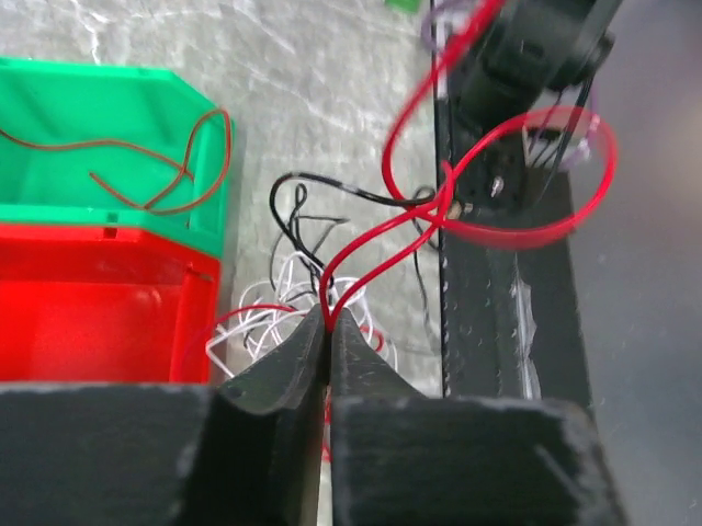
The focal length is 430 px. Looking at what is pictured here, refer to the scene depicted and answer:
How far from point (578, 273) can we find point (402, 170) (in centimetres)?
17.7

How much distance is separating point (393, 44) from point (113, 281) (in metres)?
0.34

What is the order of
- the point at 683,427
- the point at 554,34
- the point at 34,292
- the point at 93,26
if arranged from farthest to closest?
the point at 93,26 > the point at 683,427 > the point at 34,292 > the point at 554,34

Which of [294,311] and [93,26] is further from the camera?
[93,26]

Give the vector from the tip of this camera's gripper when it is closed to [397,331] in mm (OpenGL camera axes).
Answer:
(43, -33, -184)

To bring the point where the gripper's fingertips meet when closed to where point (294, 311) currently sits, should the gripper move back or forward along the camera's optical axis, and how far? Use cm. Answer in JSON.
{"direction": "forward", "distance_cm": 17.8}

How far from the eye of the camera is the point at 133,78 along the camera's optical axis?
0.29m

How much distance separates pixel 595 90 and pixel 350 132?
269mm

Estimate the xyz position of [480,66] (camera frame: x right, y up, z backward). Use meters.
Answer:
(0.106, 0.161, -0.344)

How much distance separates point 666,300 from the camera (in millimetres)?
370

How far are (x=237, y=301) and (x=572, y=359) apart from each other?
26.6 centimetres

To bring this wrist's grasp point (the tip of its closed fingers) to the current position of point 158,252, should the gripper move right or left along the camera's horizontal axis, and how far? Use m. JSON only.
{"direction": "left", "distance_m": 0.112}

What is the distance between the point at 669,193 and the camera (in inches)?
16.09

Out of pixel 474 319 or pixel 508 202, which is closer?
pixel 474 319

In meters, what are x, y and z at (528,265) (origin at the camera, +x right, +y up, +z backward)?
(0.151, 0.000, -0.363)

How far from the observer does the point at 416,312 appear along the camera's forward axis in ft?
1.12

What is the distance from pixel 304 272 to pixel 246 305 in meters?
0.05

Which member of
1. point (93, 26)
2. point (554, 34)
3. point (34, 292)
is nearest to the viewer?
point (554, 34)

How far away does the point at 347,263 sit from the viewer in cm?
34.7

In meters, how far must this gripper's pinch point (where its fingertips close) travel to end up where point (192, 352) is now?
0.16

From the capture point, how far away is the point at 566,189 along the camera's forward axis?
39.5 cm

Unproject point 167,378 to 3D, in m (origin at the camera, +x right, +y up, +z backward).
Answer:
(-0.127, -0.079, -0.298)

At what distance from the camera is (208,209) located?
0.30 metres

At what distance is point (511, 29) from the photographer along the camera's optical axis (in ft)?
0.93

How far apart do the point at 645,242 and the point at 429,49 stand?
280mm

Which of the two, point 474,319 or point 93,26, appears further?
point 93,26

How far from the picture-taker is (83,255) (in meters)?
0.27
